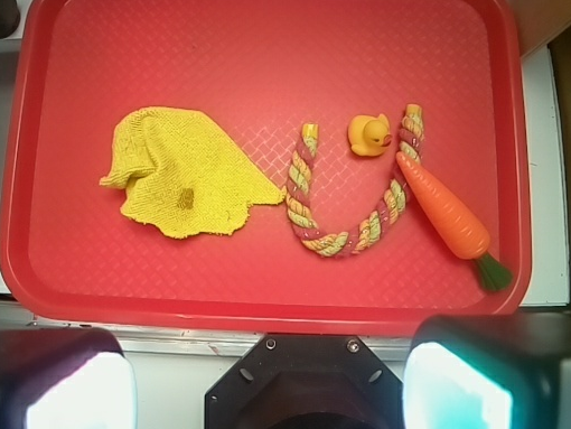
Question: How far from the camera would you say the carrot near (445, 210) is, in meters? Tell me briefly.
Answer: In this image, the depth of the carrot near (445, 210) is roughly 0.279 meters.

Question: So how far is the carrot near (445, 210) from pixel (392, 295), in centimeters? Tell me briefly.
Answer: distance from the carrot near (445, 210) to pixel (392, 295) is roughly 7.7 centimeters

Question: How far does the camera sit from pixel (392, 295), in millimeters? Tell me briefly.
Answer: The depth of pixel (392, 295) is 296 millimeters.

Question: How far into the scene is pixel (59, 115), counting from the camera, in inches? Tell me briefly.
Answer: The z-distance from the camera to pixel (59, 115) is 11.7 inches.

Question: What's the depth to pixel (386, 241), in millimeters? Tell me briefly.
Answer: In camera coordinates, pixel (386, 241) has a depth of 300 millimeters.

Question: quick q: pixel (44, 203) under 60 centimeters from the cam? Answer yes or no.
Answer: Yes

